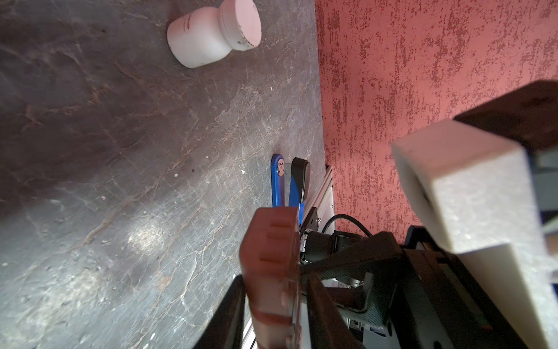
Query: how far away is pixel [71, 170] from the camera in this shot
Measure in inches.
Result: ~4.6 inches
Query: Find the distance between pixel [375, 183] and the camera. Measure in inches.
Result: ~25.4 inches
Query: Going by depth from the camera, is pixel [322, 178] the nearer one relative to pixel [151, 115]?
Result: nope
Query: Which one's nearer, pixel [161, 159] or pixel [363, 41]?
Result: pixel [161, 159]
